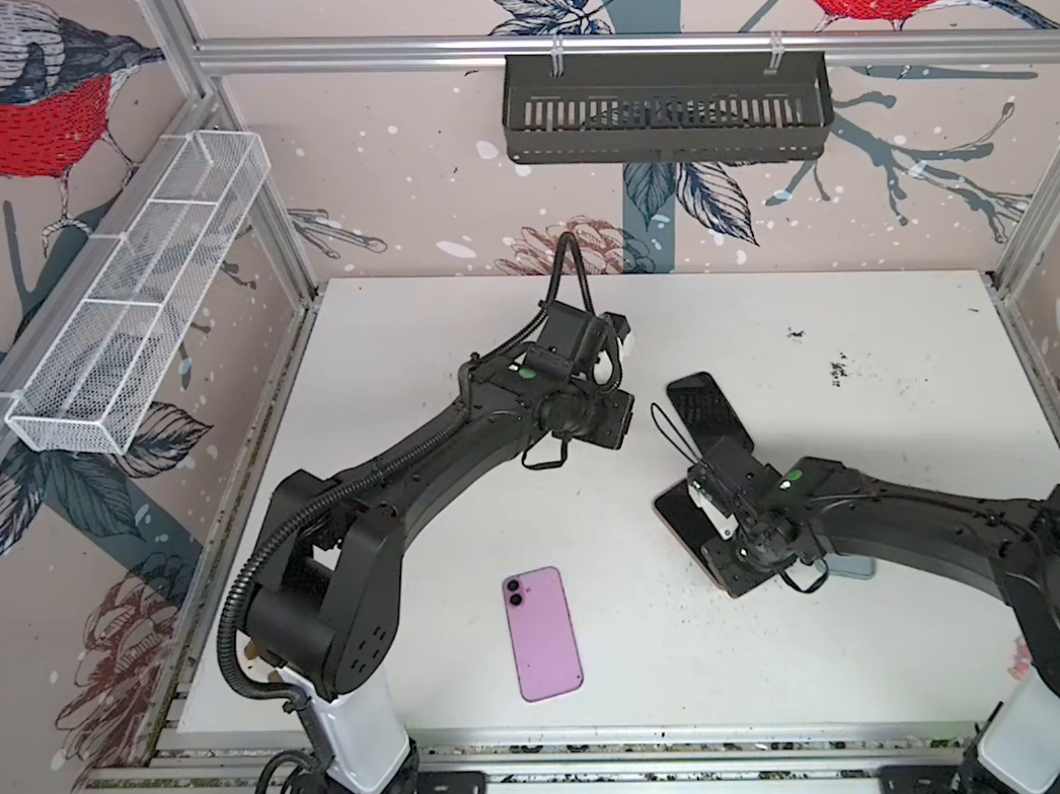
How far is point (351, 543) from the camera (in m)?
0.469
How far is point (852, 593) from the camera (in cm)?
89.8
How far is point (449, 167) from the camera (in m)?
1.110
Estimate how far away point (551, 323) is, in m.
0.725
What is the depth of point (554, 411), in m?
0.671
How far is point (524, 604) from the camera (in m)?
0.890
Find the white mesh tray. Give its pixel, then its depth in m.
(85, 393), 0.711 m
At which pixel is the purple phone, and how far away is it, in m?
(544, 653), 0.855 m
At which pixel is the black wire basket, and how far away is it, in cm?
(553, 111), 95.8 cm
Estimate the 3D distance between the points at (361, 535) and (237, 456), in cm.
73.7
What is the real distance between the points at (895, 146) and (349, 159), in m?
0.809
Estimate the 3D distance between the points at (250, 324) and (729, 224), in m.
0.769
